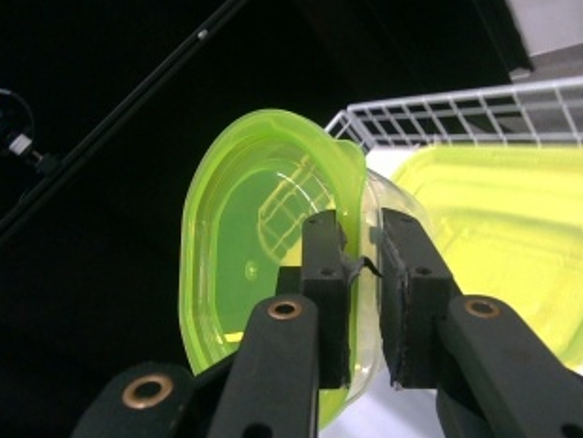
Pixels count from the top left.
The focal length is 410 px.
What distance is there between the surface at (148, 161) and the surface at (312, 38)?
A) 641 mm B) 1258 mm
A
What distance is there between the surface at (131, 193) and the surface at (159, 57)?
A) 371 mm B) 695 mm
A
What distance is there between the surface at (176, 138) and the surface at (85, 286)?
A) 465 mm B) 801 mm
A
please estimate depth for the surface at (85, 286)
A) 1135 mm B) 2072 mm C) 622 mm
A
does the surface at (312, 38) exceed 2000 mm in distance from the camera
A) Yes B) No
B
